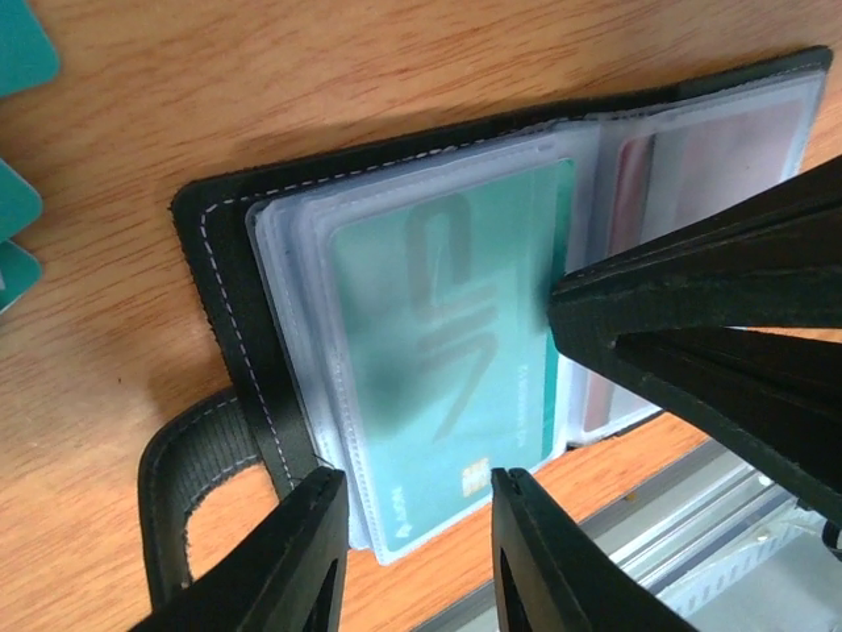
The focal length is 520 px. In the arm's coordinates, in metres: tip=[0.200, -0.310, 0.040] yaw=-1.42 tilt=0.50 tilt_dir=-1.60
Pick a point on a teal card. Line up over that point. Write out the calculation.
Teal card: at (449, 356)
Spot straight below the gripper: (382, 436)
Offset right in the image ≈ 0.016 m
Offset up in the image ≈ 0.016 m
Image right, in the arm's axes = (cos(yaw), sin(yaw)) = (cos(-1.42), sin(-1.42)) = (0.150, -0.989)
Image up, in the arm's axes = (-sin(yaw), cos(yaw)) = (0.989, 0.150)
Move = offset right · image right + offset up · image up = 0.016 · (0.150, -0.989) + 0.016 · (0.989, 0.150) = (0.018, -0.013) m
Target = tip + move = (0.200, -0.310) + (0.018, -0.013) = (0.218, -0.323) m
Length of the move = √(0.018² + (-0.013)²) = 0.022 m
Already lined up (within 0.02 m)? 0.022 ≥ 0.02, so no
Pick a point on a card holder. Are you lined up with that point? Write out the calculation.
Card holder: at (216, 283)
Spot straight below the gripper: (382, 436)
Offset right in the image ≈ -0.025 m
Offset up in the image ≈ 0.037 m
Image right, in the arm's axes = (cos(yaw), sin(yaw)) = (cos(-1.42), sin(-1.42)) = (0.150, -0.989)
Image up, in the arm's axes = (-sin(yaw), cos(yaw)) = (0.989, 0.150)
Move = offset right · image right + offset up · image up = -0.025 · (0.150, -0.989) + 0.037 · (0.989, 0.150) = (0.033, 0.030) m
Target = tip + move = (0.200, -0.310) + (0.033, 0.030) = (0.233, -0.280) m
Length of the move = √(0.033² + 0.030²) = 0.045 m
Lined up (within 0.02 m)? 0.045 ≥ 0.02, so no
